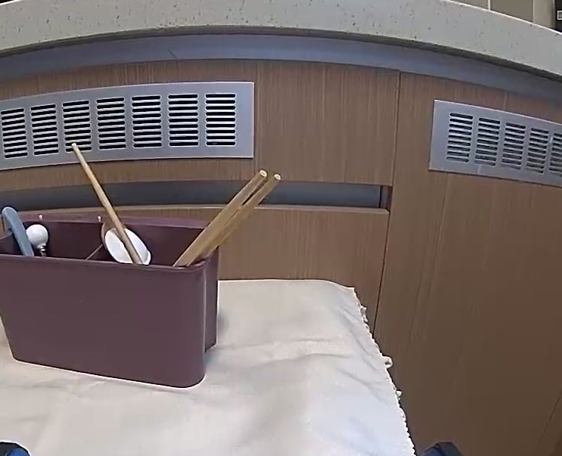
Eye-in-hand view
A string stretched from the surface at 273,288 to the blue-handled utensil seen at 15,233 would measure 268 millimetres.
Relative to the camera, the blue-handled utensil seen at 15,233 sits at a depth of 353 millimetres.
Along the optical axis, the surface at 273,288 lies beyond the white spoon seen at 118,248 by 148 millimetres.
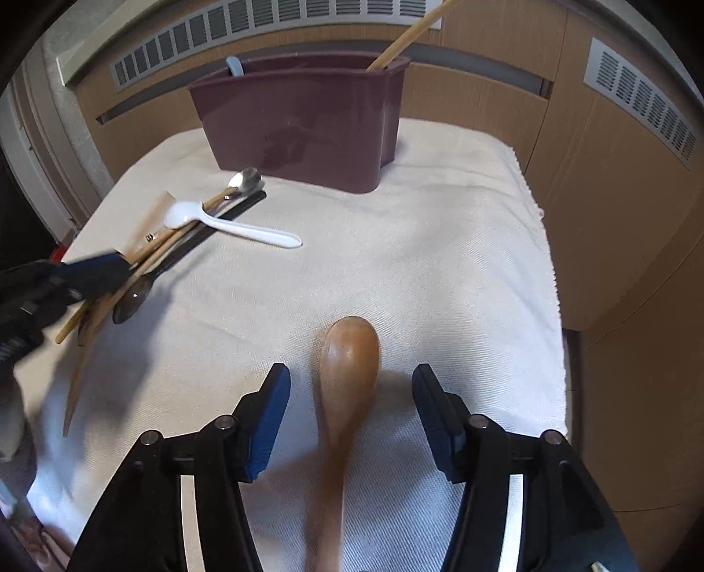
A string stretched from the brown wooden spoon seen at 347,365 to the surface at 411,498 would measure 72 millimetres.
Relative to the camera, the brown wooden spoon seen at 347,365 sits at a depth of 127 millimetres.
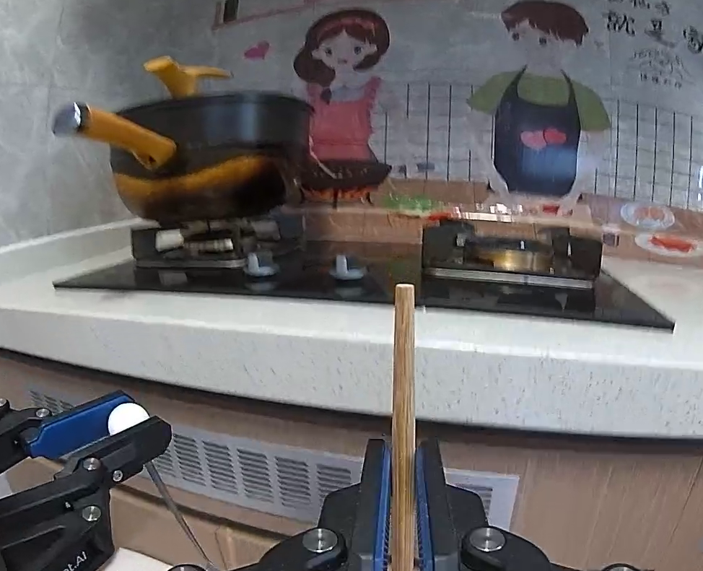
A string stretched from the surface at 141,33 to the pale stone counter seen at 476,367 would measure 1036 millimetres.
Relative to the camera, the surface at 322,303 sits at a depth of 371 millimetres.
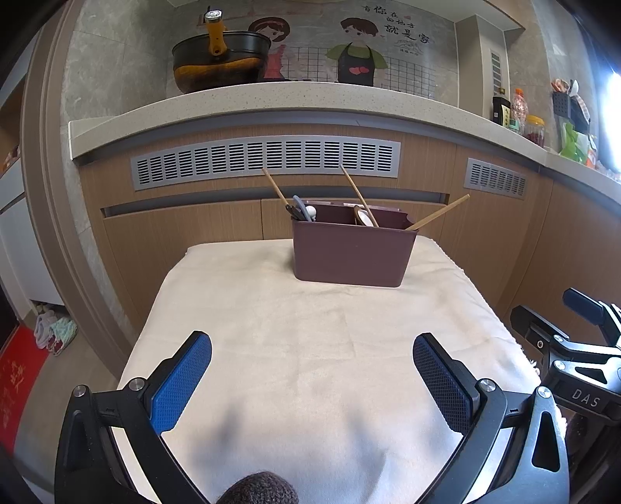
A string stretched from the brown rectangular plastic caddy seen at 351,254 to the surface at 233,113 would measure 340 millimetres.
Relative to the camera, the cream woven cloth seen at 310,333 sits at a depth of 292 millimetres.
